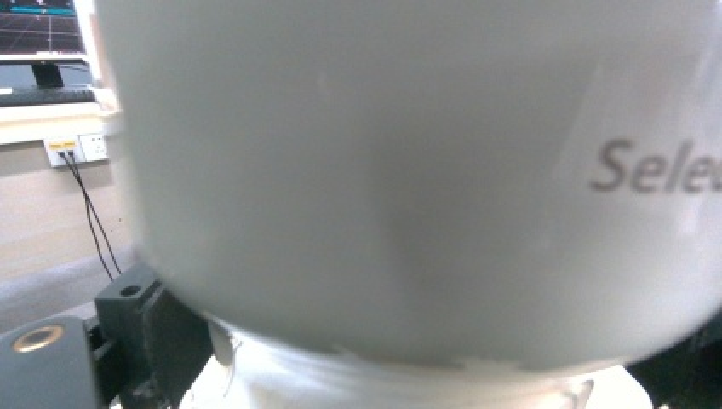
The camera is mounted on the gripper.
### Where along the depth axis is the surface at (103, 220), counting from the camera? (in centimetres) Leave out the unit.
129.8

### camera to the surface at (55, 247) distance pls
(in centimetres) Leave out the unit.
125.8

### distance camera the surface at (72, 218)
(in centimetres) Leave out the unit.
124.3

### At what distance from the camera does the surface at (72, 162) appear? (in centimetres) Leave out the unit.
116.7

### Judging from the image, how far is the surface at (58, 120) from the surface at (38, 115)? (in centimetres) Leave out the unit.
4.8

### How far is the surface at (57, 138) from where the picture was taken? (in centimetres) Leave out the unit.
113.8

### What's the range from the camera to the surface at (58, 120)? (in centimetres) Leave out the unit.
112.3

